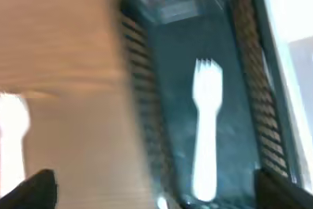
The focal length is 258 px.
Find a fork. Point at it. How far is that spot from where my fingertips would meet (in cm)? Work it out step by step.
Where the fingertips would meet: pixel (159, 180), depth: about 9.5 cm
Fork: pixel (205, 132), depth: about 30.2 cm
Ahead = object depth - fingertip depth = 30.2 - 9.5 = 20.7 cm
Right of the fingertips: about 5.1 cm
Down from the fingertips: about 1.7 cm
Distance = sqrt(ahead^2 + right^2 + down^2) = sqrt(20.7^2 + 5.1^2 + 1.7^2) = 21.4 cm
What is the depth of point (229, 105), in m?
0.300
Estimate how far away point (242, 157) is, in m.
0.300
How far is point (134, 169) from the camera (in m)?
0.318
